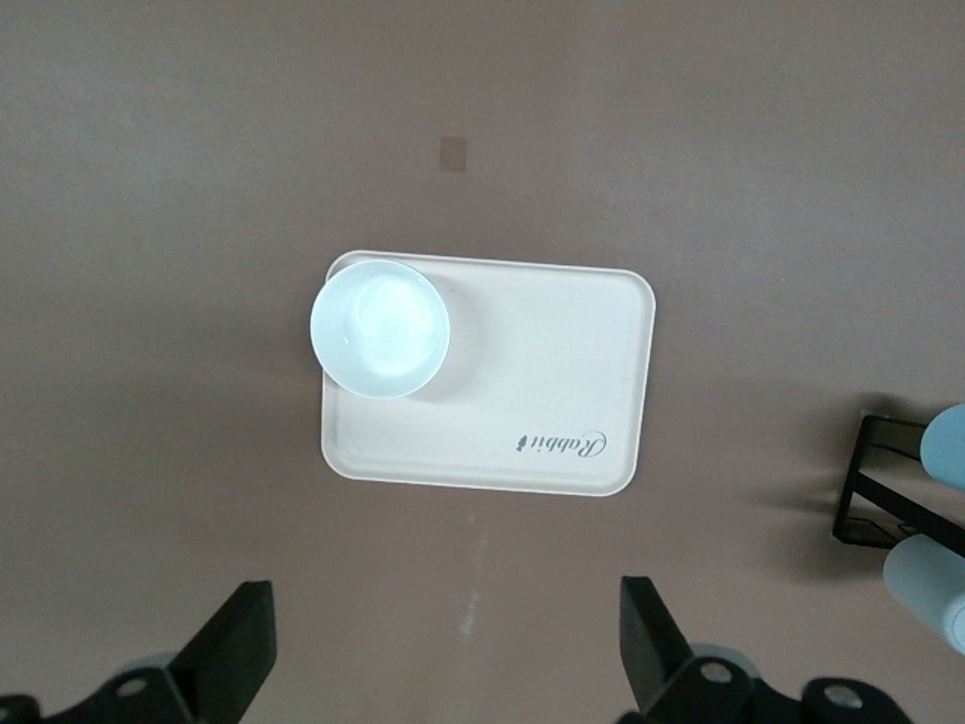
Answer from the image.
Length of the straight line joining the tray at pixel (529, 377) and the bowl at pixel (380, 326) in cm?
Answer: 14.9 cm
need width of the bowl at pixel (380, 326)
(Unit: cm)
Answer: 11.9 cm
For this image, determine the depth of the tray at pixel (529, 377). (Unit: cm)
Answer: 56.2 cm
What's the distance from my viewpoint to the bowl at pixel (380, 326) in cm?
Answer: 54.1 cm
